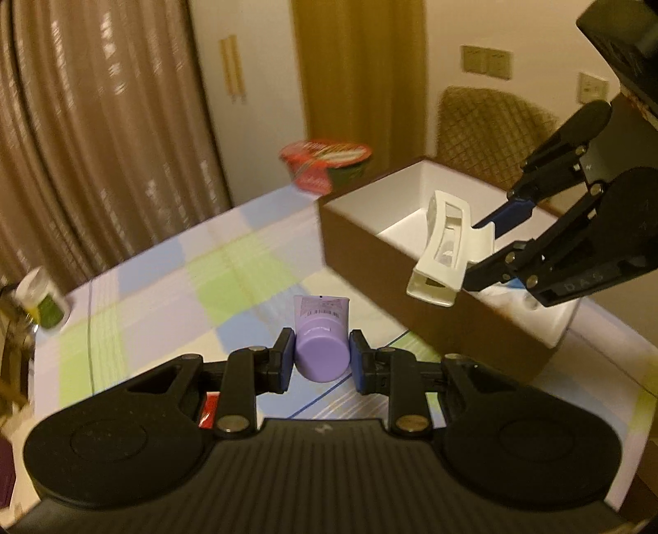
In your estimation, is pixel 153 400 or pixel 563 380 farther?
pixel 563 380

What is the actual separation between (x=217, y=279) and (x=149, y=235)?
1.163m

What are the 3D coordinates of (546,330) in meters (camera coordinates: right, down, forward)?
(0.301, 0.094, 0.325)

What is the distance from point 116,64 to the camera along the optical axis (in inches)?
33.85

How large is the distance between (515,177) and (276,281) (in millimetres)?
717

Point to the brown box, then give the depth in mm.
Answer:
(370, 242), 345 mm

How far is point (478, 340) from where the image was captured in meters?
0.265

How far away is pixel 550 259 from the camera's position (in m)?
0.119

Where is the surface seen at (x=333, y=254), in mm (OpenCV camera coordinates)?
(15, -10, 435)

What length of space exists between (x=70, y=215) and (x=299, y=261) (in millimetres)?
1227

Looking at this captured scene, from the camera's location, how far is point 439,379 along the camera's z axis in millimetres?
89

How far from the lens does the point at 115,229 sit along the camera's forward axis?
1.223 meters

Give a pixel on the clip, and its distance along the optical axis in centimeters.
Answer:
(446,257), 18.9 centimeters

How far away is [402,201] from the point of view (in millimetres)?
525

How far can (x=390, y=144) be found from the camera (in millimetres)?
908

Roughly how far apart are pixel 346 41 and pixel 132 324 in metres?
0.778

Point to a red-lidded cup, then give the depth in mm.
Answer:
(327, 164), 560 mm

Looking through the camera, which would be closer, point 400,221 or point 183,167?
point 400,221

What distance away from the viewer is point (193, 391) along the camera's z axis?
74 millimetres

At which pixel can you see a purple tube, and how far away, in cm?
[321,337], 13.8 cm

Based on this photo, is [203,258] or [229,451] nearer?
[229,451]

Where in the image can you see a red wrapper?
(208, 409)
